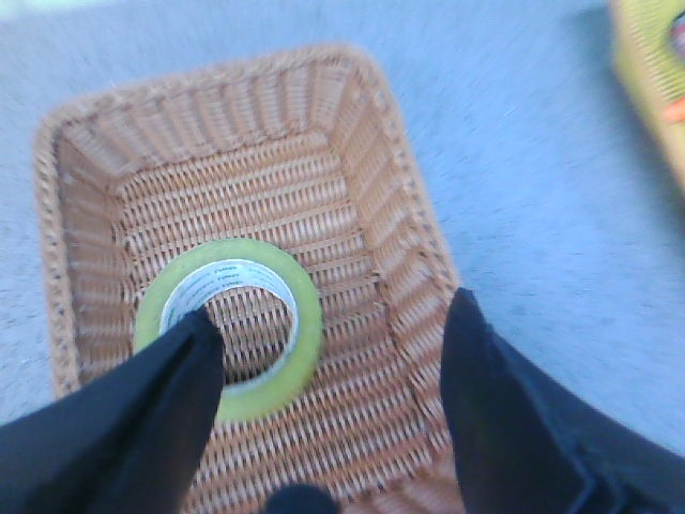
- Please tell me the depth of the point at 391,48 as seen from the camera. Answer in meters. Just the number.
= 0.487
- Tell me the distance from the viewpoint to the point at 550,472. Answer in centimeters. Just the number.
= 7.1
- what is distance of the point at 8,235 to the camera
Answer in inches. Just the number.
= 15.8
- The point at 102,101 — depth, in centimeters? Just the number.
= 37.1
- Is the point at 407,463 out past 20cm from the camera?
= yes
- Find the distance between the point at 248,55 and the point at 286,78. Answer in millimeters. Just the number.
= 110
